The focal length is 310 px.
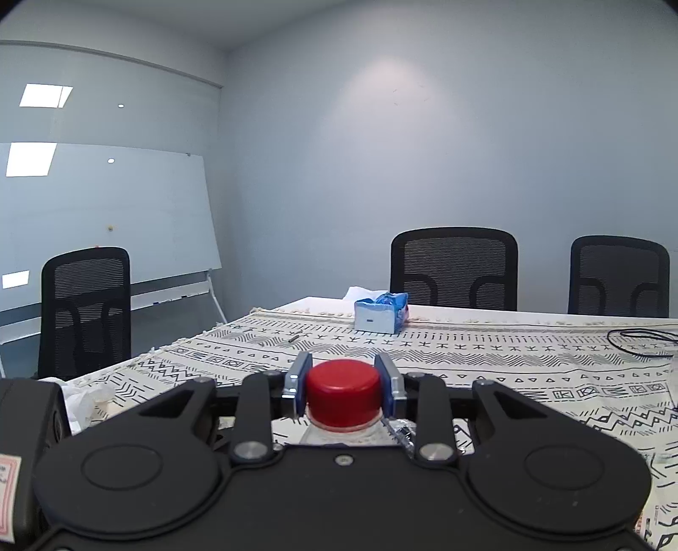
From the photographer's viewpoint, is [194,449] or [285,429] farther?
[285,429]

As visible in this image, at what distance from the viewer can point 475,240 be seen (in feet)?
3.325

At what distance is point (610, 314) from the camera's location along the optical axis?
33.29 inches

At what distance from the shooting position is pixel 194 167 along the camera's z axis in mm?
2074

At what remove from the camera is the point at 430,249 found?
108.8cm

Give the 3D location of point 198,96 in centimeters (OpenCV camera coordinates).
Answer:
(-118.0, -152.9, 208.7)

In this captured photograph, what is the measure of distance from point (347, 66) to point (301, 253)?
132.1cm

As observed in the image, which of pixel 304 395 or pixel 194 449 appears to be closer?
pixel 194 449

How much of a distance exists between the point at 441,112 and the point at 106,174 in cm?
201.6

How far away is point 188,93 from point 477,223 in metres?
2.325

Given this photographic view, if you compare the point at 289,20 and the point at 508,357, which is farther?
the point at 289,20

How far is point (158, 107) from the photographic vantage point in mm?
1775

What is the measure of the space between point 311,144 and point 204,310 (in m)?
1.373

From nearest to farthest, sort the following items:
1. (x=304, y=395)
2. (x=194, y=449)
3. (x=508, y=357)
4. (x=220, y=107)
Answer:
(x=194, y=449) → (x=304, y=395) → (x=508, y=357) → (x=220, y=107)

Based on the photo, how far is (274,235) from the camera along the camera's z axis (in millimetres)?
2151

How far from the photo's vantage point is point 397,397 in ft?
0.317

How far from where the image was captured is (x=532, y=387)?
0.423 meters

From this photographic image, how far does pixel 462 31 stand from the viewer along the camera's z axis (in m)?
1.398

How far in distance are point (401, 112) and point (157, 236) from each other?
1.692 metres

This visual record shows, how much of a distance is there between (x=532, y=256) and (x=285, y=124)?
5.885 feet

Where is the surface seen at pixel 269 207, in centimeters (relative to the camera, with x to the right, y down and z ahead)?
(-51.2, -53.3, 214.7)

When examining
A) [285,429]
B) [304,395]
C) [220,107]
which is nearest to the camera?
[304,395]

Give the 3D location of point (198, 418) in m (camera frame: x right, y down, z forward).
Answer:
(-0.036, 0.033, 0.068)
